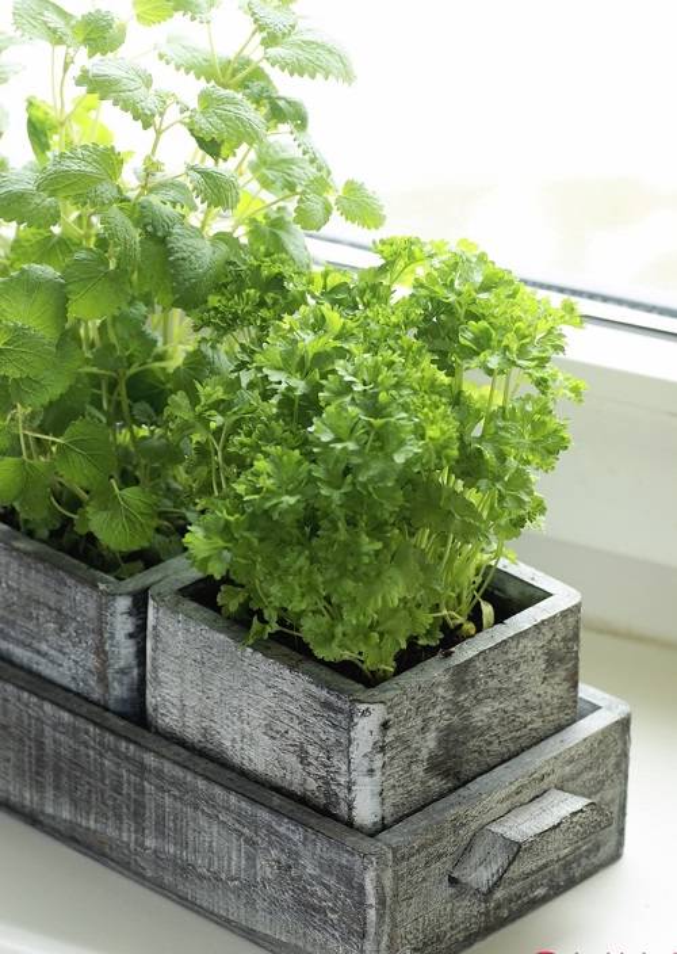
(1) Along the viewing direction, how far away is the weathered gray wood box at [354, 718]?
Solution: 0.850 m
